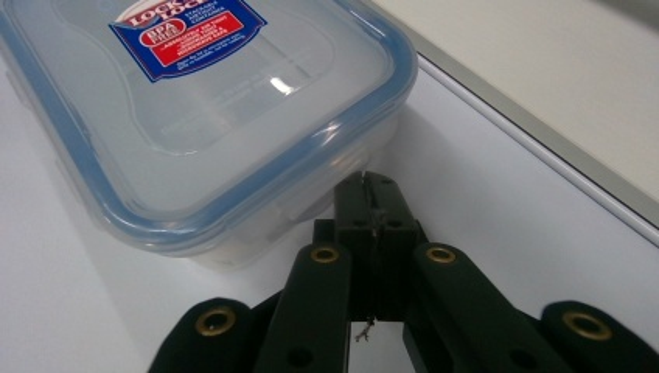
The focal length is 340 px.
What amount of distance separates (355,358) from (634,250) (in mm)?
105

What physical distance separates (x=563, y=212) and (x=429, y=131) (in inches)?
2.29

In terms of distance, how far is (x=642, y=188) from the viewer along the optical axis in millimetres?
113

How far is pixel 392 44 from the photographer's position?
9.7cm

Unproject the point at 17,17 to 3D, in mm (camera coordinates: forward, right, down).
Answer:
(102, -94, -51)

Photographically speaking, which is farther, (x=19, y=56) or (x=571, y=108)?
(x=571, y=108)

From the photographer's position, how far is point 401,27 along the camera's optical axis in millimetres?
157

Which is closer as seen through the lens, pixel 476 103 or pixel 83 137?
pixel 83 137

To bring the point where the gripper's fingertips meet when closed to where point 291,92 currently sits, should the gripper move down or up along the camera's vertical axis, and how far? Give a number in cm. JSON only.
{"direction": "up", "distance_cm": 3.1}

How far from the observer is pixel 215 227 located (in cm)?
7.6

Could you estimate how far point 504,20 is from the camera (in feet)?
0.500

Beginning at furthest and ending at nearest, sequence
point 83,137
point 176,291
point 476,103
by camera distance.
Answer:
point 476,103 > point 176,291 > point 83,137

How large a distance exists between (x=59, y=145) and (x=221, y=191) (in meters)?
0.043

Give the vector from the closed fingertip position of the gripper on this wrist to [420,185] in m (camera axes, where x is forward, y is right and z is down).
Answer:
(0.018, 0.026, -0.007)

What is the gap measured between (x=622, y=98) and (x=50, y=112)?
191 millimetres

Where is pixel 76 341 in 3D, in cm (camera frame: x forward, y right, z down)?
(10.6, -8.0, 4.9)

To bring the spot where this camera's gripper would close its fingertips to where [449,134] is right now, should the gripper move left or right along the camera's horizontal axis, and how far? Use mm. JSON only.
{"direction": "right", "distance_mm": 42}

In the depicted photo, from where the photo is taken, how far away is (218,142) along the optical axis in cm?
8.2

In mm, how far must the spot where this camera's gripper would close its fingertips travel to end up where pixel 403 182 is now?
28

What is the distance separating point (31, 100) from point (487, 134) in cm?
15.5

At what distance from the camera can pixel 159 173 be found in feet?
0.256

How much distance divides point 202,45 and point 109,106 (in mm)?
30

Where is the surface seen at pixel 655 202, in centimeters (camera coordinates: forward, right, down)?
(11.2, 10.8, 0.6)

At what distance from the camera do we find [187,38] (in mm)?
96

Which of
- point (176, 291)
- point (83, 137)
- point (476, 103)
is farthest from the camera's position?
point (476, 103)

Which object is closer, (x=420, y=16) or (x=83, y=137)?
(x=83, y=137)

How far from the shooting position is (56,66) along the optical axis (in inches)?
3.64
